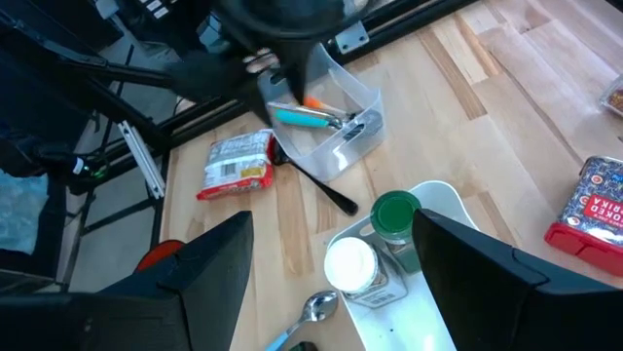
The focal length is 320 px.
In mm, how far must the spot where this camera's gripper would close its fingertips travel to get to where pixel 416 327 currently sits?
264

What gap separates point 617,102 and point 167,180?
0.657 metres

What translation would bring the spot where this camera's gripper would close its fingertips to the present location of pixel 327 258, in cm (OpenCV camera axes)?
(0.5, 5.5, 16.3)

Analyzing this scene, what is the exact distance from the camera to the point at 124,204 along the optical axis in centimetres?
210.4

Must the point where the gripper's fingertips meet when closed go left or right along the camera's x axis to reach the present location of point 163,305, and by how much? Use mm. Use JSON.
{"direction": "left", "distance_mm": 36}

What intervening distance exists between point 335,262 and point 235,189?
0.864 feet

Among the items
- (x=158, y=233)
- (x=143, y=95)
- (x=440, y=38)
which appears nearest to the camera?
(x=440, y=38)

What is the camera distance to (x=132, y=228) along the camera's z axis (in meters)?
1.935

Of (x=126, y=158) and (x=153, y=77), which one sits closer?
(x=153, y=77)

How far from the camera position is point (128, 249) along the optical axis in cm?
186.3

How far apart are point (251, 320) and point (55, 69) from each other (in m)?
0.464

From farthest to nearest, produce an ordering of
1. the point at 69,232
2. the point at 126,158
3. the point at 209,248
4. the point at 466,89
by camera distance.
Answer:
the point at 69,232
the point at 126,158
the point at 466,89
the point at 209,248

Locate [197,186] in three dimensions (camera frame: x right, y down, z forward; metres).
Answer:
(-0.201, 0.024, 0.563)

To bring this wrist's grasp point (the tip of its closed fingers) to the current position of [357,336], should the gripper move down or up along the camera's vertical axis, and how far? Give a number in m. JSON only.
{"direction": "down", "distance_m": 0.156}

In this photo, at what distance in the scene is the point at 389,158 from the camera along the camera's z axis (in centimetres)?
42.3

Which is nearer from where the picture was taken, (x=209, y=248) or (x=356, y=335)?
(x=209, y=248)

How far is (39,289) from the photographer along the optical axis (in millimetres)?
1957

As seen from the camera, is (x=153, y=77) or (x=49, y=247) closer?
(x=153, y=77)

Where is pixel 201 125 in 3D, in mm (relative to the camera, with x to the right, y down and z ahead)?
(-212, -94, 621)

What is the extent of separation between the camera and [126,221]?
1.999 m

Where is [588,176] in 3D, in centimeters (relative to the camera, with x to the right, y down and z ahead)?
(24.6, 0.3, 27.6)

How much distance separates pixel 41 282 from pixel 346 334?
2357 millimetres

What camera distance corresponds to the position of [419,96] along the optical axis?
17.72 inches

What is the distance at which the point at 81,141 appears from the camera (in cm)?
279.3

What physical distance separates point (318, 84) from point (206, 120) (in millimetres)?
233

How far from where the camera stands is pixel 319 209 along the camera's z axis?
0.432 m

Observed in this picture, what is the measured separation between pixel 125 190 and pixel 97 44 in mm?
1901
